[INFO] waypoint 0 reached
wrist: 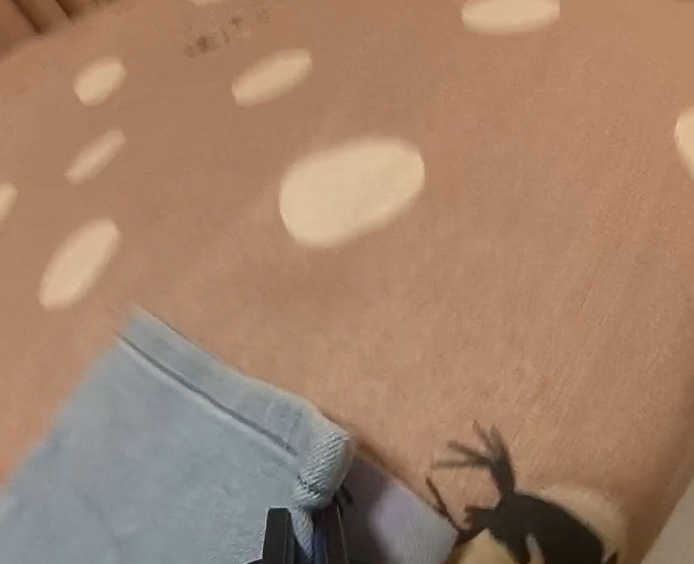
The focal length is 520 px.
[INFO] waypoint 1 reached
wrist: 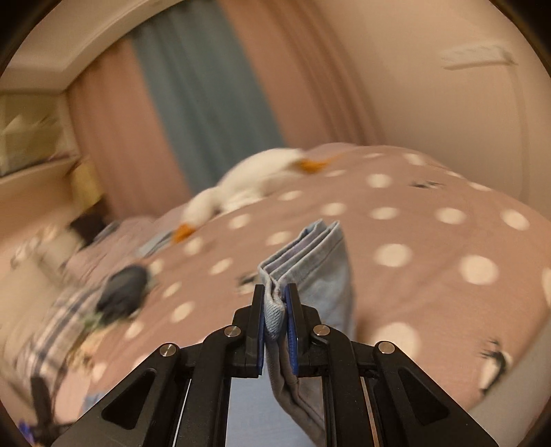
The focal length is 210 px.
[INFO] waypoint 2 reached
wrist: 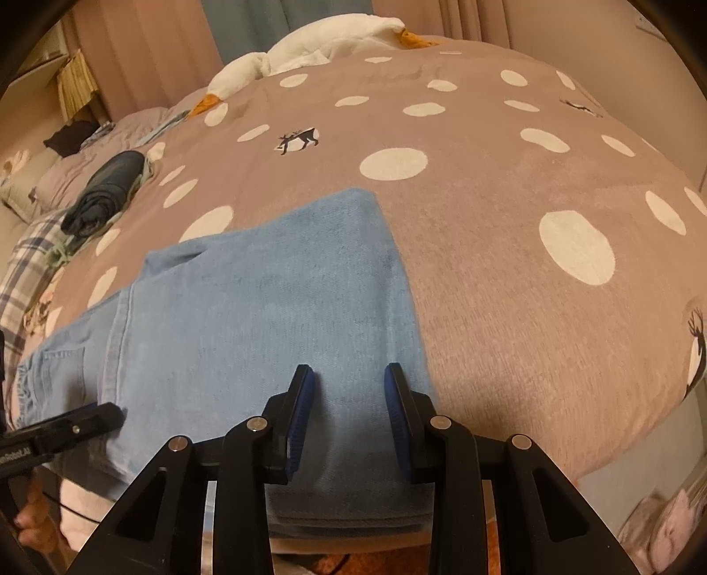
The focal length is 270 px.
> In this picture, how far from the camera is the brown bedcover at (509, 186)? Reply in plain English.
From the look of it, the brown bedcover at (509, 186) is 18.3 centimeters from the camera.
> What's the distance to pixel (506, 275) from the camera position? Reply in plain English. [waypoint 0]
The photo places pixel (506, 275) at a depth of 17.1 centimeters.
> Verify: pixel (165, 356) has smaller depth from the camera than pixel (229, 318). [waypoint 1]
yes
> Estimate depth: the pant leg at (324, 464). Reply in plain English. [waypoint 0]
Looking through the camera, the pant leg at (324, 464) is about 13.2 centimeters away.
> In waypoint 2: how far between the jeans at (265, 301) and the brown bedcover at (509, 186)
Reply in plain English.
The actual distance between the jeans at (265, 301) and the brown bedcover at (509, 186) is close to 20.3 centimeters.
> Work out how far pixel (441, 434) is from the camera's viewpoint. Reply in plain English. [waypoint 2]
The photo places pixel (441, 434) at a depth of 7.0 centimeters.
